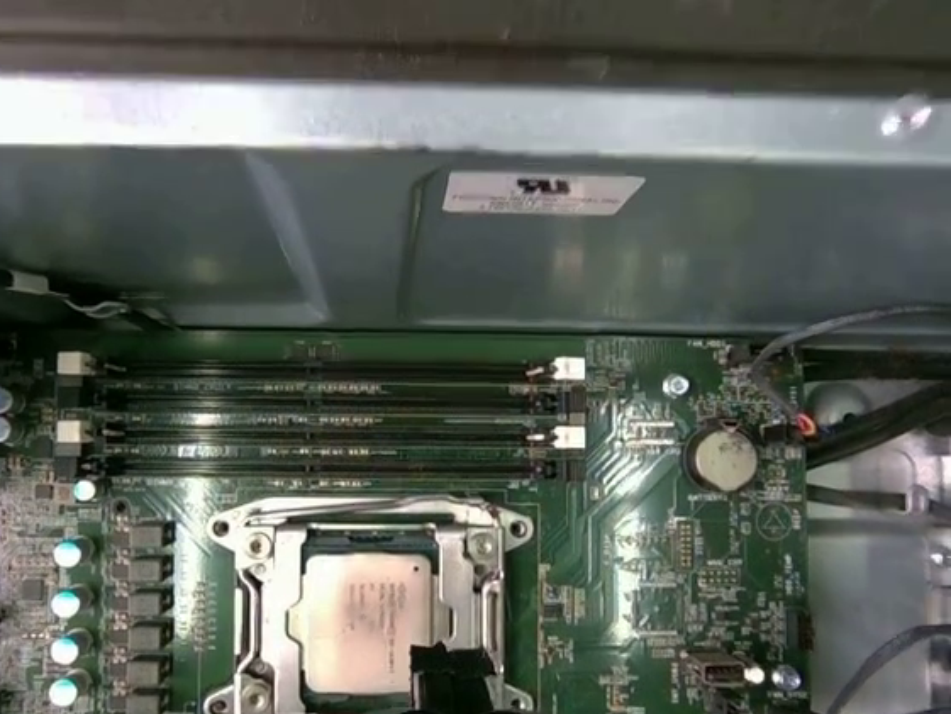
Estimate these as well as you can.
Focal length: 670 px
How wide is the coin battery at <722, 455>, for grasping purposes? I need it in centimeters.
2.3 cm
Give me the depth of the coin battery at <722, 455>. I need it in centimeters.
21.3 cm
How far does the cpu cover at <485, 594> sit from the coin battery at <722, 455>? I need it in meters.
0.088 m
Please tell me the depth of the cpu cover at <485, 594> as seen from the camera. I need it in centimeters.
20.7 cm
